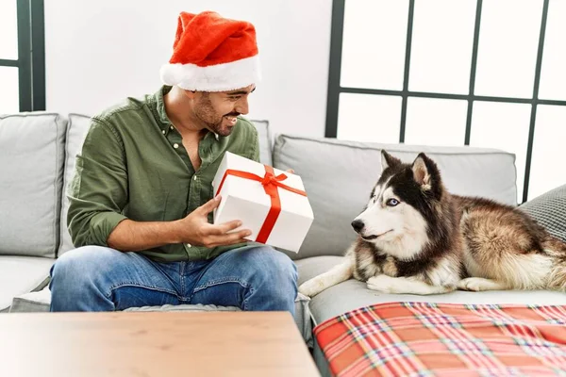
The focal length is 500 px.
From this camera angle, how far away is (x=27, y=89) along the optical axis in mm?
2271

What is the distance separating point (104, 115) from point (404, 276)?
3.36ft

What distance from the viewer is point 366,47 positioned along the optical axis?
8.29 feet

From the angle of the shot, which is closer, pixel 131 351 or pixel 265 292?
pixel 131 351

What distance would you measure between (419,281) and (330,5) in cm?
144

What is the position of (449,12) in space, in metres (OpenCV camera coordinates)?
(0.86, -0.91, 2.56)

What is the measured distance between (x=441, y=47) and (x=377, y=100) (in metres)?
0.42

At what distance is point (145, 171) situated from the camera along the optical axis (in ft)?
4.85

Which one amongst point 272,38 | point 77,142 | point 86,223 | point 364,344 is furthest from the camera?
point 272,38

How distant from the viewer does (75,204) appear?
4.54ft

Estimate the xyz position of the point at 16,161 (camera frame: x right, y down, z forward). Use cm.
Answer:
(-101, -10, 188)

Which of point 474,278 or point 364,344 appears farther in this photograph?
point 474,278

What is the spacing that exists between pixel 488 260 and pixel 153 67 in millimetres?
1618

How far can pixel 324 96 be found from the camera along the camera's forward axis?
2.42 m

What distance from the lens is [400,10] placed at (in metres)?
2.52

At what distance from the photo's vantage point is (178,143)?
1513 mm

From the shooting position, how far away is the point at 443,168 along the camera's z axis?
2.07 meters

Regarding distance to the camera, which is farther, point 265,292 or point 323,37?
point 323,37

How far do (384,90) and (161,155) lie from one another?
146cm

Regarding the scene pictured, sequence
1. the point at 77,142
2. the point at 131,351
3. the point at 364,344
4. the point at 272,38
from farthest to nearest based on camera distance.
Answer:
the point at 272,38 > the point at 77,142 > the point at 364,344 > the point at 131,351

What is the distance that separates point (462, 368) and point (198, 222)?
69 centimetres

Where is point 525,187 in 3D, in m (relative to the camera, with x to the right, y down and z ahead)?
(1.33, -0.01, 2.73)

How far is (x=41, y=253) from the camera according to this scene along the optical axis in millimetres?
1845
